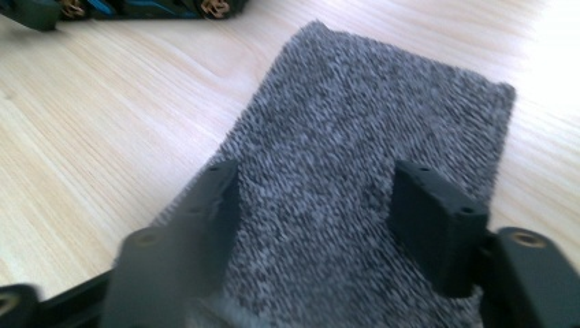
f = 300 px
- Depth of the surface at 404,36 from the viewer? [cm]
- 18.2 centimetres.
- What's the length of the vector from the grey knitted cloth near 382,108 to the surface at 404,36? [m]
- 0.072 metres.
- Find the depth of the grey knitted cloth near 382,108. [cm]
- 14.1 centimetres.
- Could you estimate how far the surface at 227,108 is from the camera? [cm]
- 15.3 centimetres.
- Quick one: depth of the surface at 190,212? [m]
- 0.070 metres.
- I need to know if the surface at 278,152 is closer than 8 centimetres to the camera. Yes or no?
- No.
